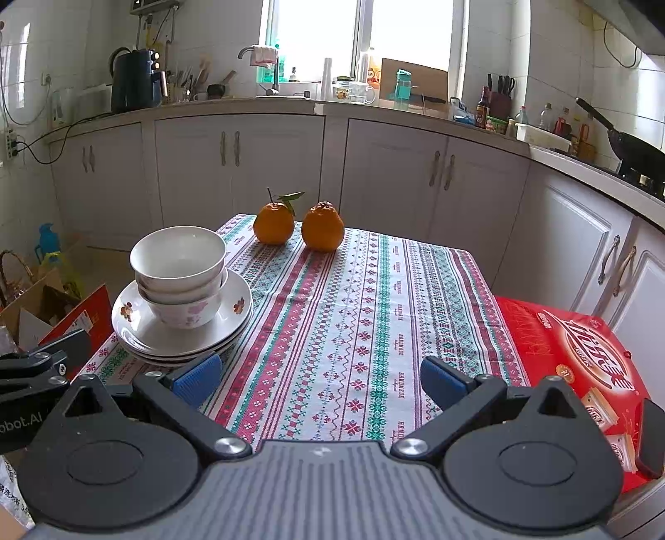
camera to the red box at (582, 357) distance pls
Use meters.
0.386 meters

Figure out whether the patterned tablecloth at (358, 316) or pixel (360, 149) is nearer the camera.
the patterned tablecloth at (358, 316)

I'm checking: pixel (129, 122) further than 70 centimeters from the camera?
yes

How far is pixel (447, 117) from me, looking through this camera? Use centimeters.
128.7 centimeters

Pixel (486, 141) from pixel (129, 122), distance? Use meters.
1.484 meters

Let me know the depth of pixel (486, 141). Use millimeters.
946 millimeters

